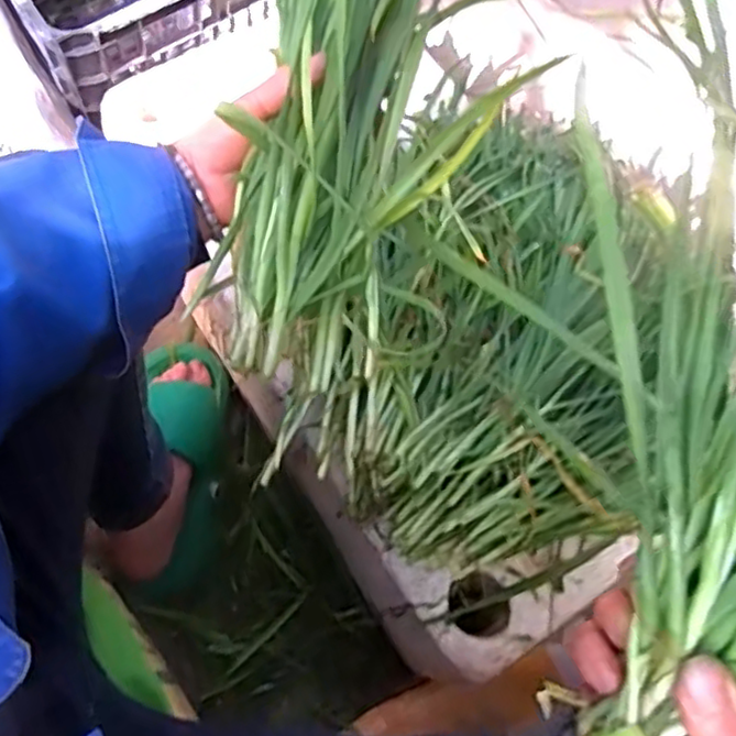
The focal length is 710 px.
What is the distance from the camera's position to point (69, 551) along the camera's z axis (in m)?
0.489

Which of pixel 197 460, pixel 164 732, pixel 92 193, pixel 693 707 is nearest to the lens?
pixel 693 707

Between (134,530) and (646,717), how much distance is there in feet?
1.548

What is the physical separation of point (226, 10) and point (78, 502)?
1.836ft

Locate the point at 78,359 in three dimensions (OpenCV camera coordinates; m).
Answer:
(-0.169, -0.005, 0.396)

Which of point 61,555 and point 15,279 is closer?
point 15,279

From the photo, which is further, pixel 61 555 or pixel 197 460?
pixel 197 460

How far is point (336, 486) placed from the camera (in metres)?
0.674

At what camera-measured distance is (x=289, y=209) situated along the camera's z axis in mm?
376

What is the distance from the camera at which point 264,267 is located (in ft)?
1.241

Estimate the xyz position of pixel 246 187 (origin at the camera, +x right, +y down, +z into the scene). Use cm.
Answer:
(-6.9, -10.3, 38.7)

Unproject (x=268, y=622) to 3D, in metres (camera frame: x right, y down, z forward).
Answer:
(-0.105, 0.246, 0.748)

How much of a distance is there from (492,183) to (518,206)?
3.5cm

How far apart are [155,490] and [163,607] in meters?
0.170

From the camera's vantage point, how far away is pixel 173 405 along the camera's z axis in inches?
28.82

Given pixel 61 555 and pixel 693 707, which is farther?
pixel 61 555

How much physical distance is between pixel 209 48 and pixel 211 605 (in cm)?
60.8

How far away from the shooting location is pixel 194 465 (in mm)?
724

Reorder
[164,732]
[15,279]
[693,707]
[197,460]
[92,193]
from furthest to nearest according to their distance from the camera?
1. [197,460]
2. [164,732]
3. [92,193]
4. [15,279]
5. [693,707]

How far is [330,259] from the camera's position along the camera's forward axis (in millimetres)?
383

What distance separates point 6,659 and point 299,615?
1.730ft

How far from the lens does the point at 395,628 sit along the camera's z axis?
2.399 ft

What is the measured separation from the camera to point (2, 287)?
333 mm
